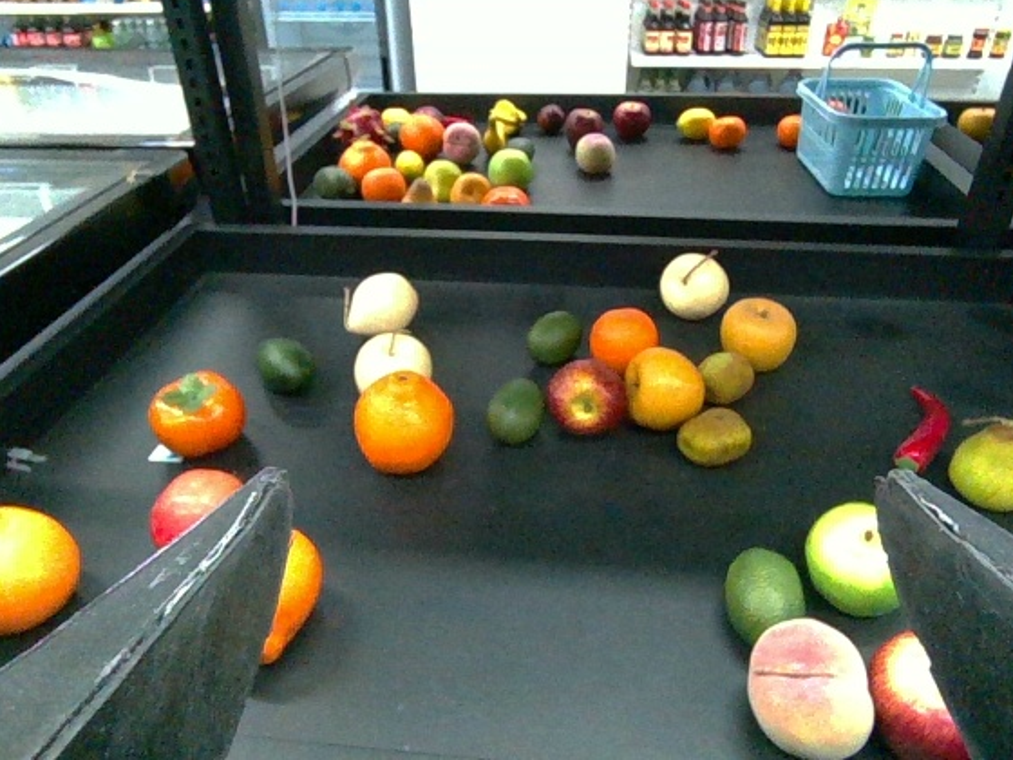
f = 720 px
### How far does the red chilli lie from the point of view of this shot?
27.7 inches

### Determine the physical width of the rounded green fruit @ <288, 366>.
2.5 inches

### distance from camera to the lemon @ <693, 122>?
67.2 inches

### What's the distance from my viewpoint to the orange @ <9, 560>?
20.9 inches

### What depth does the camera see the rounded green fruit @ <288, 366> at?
31.9 inches

